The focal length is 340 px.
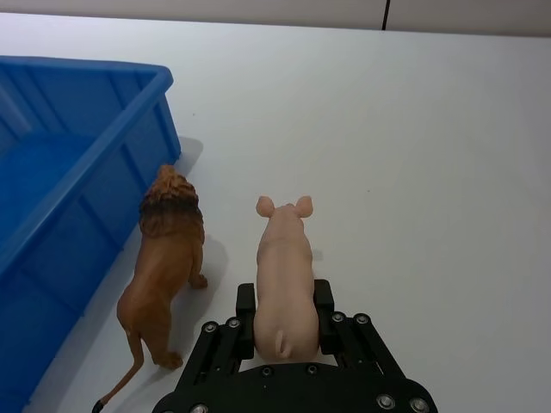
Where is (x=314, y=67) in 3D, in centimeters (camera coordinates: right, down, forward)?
(4.6, -15.8, 38.1)

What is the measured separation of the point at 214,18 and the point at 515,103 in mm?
396

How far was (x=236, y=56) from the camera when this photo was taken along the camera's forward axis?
1.344 feet

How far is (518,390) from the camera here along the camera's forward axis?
6.52 inches

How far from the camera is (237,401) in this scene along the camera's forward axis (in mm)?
99

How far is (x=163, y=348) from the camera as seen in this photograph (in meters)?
0.17

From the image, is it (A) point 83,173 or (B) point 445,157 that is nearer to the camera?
(A) point 83,173

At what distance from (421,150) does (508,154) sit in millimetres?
67

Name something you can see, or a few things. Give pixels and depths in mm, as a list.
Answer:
- table (431, 129): 298 mm
- brown lion (169, 257): 168 mm
- pink pig (284, 257): 161 mm

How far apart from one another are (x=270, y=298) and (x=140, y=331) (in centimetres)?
6.2

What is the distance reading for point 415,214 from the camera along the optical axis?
0.24 metres

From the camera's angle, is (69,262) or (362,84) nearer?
(69,262)

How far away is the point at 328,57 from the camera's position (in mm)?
395

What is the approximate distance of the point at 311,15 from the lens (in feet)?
1.49

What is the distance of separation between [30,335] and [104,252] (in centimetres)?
6.0

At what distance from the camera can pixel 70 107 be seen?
0.29m

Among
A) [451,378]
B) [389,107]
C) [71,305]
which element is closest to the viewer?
[451,378]

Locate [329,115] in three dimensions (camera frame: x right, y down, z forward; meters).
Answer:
(0.053, -0.086, 0.320)
